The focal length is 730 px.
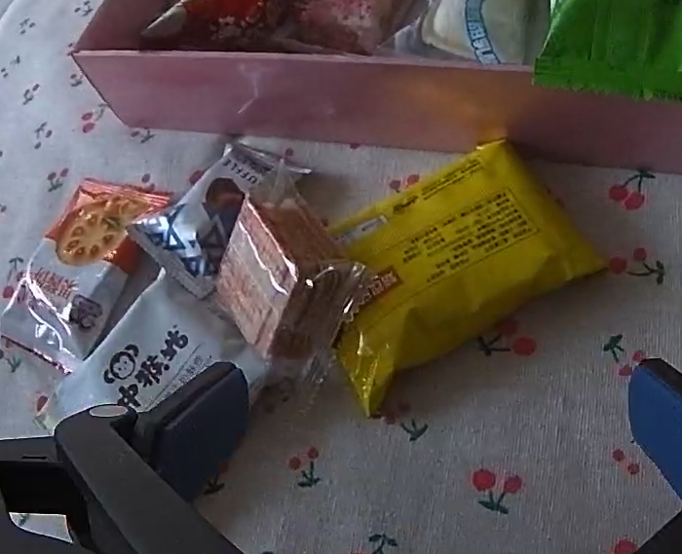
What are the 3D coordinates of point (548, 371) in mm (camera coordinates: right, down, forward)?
(59, 28, 202)

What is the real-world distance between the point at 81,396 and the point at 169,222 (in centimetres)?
6.5

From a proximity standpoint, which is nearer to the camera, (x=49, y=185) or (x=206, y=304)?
(x=206, y=304)

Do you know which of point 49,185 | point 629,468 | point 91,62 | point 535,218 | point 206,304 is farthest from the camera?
point 49,185

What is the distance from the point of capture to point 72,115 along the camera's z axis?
12.07 inches

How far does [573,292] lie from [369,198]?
77 millimetres

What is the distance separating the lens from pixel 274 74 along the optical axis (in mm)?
233

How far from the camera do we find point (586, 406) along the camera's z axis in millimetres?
194

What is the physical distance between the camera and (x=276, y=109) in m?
0.252

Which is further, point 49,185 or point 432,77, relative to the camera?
point 49,185

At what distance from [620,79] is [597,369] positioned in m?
0.083

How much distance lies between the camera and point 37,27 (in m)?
0.354

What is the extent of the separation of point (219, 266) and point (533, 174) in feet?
0.353

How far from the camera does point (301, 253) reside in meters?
0.199

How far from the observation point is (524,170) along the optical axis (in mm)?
216

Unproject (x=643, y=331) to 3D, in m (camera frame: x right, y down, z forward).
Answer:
(0.087, 0.017, 0.199)

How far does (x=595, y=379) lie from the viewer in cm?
19.7

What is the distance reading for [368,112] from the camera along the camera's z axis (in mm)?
237

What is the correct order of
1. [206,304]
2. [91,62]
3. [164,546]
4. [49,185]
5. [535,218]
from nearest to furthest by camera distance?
[164,546] → [535,218] → [206,304] → [91,62] → [49,185]

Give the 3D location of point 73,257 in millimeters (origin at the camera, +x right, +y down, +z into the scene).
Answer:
(-97, -5, 252)

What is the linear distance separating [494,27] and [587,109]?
5.0 cm

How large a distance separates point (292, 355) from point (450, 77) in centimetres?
9.4
